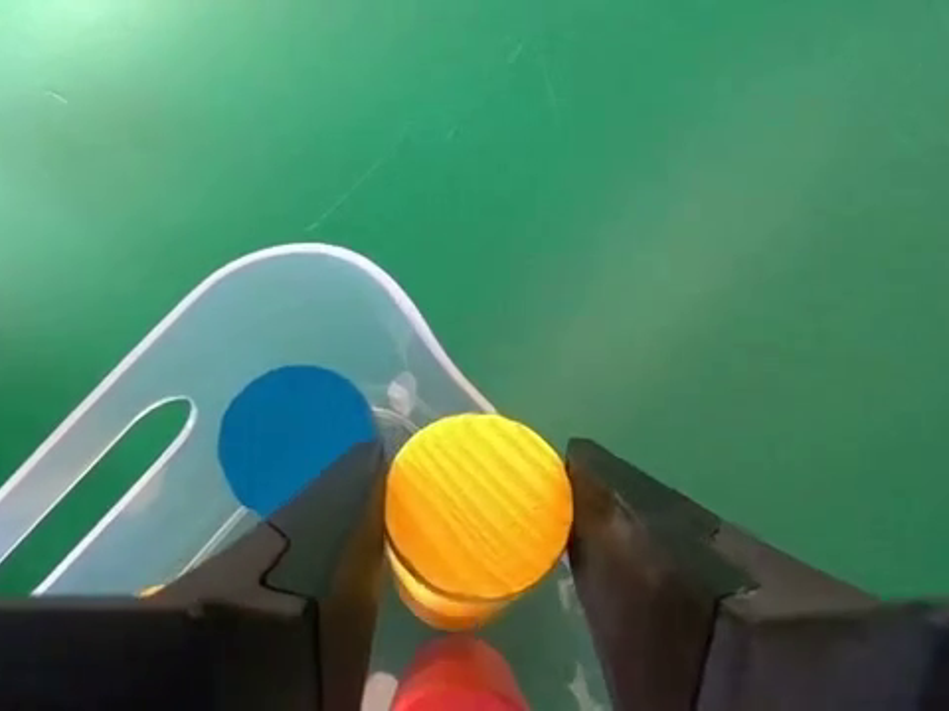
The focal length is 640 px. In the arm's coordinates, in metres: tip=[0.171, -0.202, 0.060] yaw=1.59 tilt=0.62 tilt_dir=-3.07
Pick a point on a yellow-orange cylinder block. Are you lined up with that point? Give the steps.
Yellow-orange cylinder block: pixel (477, 506)
Spot straight below the gripper: (478, 472)
Gap right in the image ~ -0.001 m
Gap up in the image ~ -0.006 m
Image right, in the arm's axes = (cos(yaw), sin(yaw)) = (cos(1.59), sin(1.59)) = (-0.019, 1.000)
Image up, in the arm's axes = (-sin(yaw), cos(yaw)) = (-1.000, -0.019)
Move = gap right * image right + gap up * image up = -0.001 * (-0.019, 1.000) + (-0.006) * (-1.000, -0.019) = (0.006, -0.001) m
Target = tip + move = (0.171, -0.202) + (0.006, -0.001) = (0.177, -0.203) m
Distance to move = sqrt(0.006**2 + (-0.001)**2) = 0.006 m
Lined up (within 0.02 m)? 0.006 < 0.02, so yes
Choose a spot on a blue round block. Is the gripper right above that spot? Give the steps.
Blue round block: pixel (293, 435)
Spot straight below the gripper: (478, 472)
Gap right in the image ~ -0.032 m
Gap up in the image ~ 0.007 m
Image right, in the arm's axes = (cos(yaw), sin(yaw)) = (cos(1.59), sin(1.59)) = (-0.019, 1.000)
Image up, in the arm's axes = (-sin(yaw), cos(yaw)) = (-1.000, -0.019)
Move = gap right * image right + gap up * image up = -0.032 * (-0.019, 1.000) + 0.007 * (-1.000, -0.019) = (-0.006, -0.032) m
Target = tip + move = (0.171, -0.202) + (-0.006, -0.032) = (0.165, -0.234) m
Distance to move = sqrt((-0.006)**2 + (-0.032)**2) = 0.033 m
Lined up (within 0.02 m)? 0.033 >= 0.02, so no
